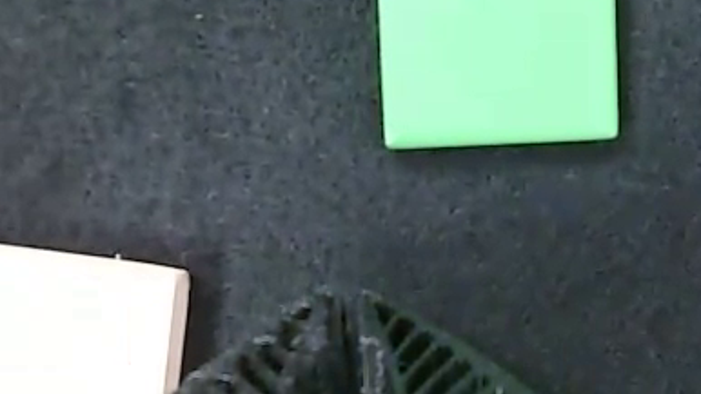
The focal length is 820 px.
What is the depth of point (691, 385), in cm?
13.7
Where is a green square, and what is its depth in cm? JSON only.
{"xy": [494, 24], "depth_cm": 12.5}
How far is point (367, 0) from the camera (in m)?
0.134
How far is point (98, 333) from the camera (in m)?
0.133
